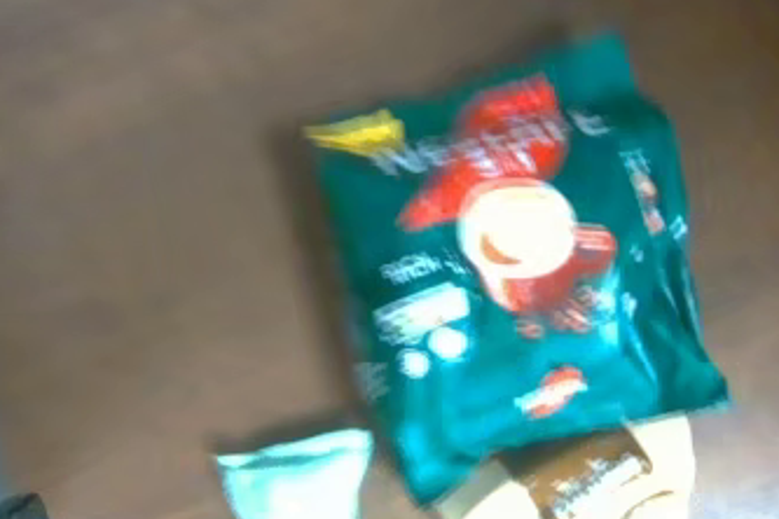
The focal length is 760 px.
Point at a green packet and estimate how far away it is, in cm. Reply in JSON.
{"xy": [501, 185], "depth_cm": 40.2}
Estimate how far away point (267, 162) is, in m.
0.49
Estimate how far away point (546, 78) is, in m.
0.47
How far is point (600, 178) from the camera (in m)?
0.41
